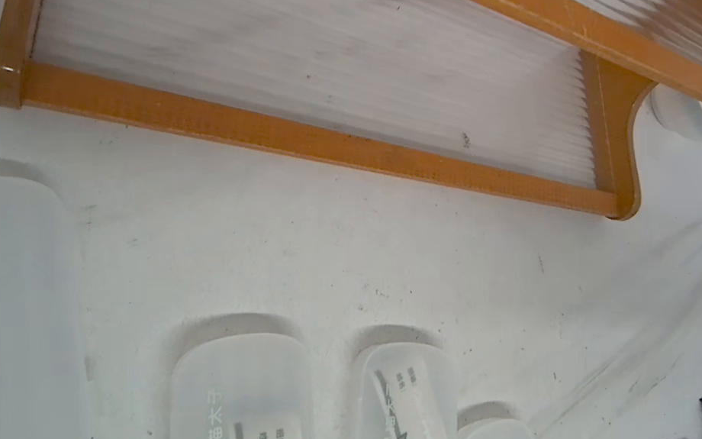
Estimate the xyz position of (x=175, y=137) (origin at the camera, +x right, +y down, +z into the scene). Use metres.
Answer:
(-0.101, -0.046, 0.306)

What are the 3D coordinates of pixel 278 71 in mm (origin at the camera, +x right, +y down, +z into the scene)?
(-47, -93, 340)

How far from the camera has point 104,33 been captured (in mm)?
290

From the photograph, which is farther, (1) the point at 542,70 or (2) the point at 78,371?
(1) the point at 542,70

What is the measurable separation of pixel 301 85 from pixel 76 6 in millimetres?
135

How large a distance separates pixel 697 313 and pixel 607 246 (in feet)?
0.55

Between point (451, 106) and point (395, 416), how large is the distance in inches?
8.77

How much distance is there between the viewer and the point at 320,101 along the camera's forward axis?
13.85 inches

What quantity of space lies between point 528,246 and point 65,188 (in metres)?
0.35

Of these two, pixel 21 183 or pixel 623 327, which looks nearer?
pixel 21 183

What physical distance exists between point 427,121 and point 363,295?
13.7 cm

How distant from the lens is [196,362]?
0.956ft

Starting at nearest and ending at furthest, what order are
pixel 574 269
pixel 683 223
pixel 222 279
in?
pixel 222 279
pixel 574 269
pixel 683 223

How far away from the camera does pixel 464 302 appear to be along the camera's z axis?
394 millimetres

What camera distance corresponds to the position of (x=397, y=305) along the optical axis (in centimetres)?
36.4

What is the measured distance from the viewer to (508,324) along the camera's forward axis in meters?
0.41

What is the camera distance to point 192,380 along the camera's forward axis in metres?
0.29

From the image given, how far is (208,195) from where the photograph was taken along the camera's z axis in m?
0.31

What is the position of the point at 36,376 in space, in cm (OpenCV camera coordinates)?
(-14.4, 6.7, 25.6)

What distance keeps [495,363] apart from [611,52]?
0.754 ft

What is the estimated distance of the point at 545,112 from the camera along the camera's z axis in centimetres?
46.6

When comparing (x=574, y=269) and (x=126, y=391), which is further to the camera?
(x=574, y=269)

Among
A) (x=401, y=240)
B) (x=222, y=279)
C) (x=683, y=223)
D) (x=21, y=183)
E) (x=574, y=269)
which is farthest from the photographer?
(x=683, y=223)
